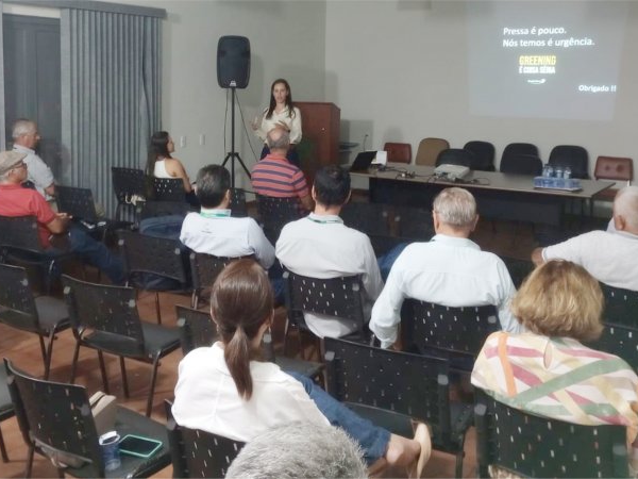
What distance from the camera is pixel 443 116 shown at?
31.1 feet

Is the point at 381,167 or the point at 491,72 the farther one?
the point at 491,72

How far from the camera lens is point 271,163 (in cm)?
563

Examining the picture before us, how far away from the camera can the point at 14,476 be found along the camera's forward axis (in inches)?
120

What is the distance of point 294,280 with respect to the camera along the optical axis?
3.65 m

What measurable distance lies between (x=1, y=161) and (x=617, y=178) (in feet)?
20.6

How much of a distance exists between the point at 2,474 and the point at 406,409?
65.3 inches

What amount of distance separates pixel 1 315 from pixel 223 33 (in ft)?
18.0

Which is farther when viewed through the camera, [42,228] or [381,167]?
[381,167]

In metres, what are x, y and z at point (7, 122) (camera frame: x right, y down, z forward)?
(-2.67, -1.00, 6.53)

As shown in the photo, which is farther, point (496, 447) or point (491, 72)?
point (491, 72)

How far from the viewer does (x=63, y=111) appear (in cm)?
696

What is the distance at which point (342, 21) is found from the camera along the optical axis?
397 inches

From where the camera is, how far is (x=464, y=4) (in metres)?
9.06

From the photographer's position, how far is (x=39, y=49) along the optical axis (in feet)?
22.1

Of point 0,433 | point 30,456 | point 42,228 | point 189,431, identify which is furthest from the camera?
point 42,228

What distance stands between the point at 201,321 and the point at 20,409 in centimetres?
73

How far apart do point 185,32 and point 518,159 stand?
12.2 ft

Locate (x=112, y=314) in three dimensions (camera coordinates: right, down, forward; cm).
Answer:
(-89, 32, 332)

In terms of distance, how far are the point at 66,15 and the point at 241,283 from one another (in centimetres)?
562

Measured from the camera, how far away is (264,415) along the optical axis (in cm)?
193

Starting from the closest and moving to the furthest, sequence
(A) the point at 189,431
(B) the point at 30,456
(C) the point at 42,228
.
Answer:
1. (A) the point at 189,431
2. (B) the point at 30,456
3. (C) the point at 42,228

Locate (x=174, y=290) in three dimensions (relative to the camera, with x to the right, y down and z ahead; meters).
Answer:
(-0.83, 0.29, 4.41)
